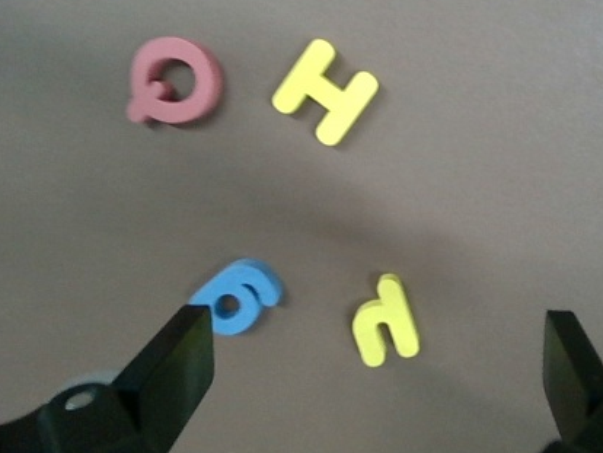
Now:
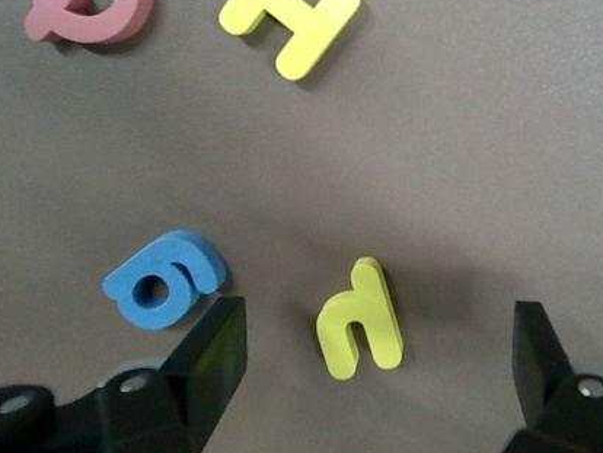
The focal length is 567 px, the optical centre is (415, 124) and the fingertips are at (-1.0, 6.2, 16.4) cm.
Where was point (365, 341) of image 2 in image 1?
[390, 337]
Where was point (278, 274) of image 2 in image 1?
[323, 289]
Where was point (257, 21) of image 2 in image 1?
[300, 102]
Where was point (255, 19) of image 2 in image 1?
[299, 101]
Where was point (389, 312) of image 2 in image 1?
[408, 314]
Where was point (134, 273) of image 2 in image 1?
[213, 293]
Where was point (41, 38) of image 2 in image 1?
[139, 120]
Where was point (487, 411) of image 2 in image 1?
[483, 386]
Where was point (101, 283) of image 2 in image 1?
[187, 301]
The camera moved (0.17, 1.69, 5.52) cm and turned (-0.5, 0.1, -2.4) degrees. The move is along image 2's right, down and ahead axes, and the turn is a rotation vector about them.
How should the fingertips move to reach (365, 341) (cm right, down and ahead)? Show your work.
Match in image 1: (390, 337)
Lens distortion: small, but the shift is too small to rely on once the turn is undone
Depth ≈ 17.5 cm
Right of the camera = (x - centre x) × depth / focal length = (365 - 415) × 17.5 / 567 = -1.5 cm
Down from the camera = (y - centre y) × depth / focal length = (341 - 124) × 17.5 / 567 = 6.7 cm
From the fingertips = (right, down, depth) - fingertips = (-1.5, 6.7, 17.5) - (-1.0, 6.2, 16.4) = (-0.5, 0.5, 1.1) cm
Between the fingers? maybe
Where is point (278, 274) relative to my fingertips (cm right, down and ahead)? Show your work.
Match in image 1: (323, 289)
Lens distortion: small
Without the rotation = (323, 289) rotated by (0.5, -0.1, 2.4) degrees = (316, 280)
Parallax in x = 316 - 278 = 38 px
Pixels from centre = 316 - 415 = -99 px
Depth = (focal length × move right - pixels from centre × move ahead) / parallax = (567 × 0.17 - (-99) × 5.52) / 38 = (96.39 - (-546.48)) / 38 = 642.87 / 38 = 16.9 cm
Right of the camera = (x - centre x) × depth / focal length = (278 - 415) × 16.9 / 567 = -4.1 cm
Down from the camera = (y - centre y) × depth / focal length = (274 - 124) × 16.9 / 567 = 4.5 cm
From the fingertips = (right, down, depth) - fingertips = (-4.1, 4.5, 16.9) - (-1.0, 6.2, 16.4) = (-3.1, -1.7, 0.5) cm
Between the fingers? maybe
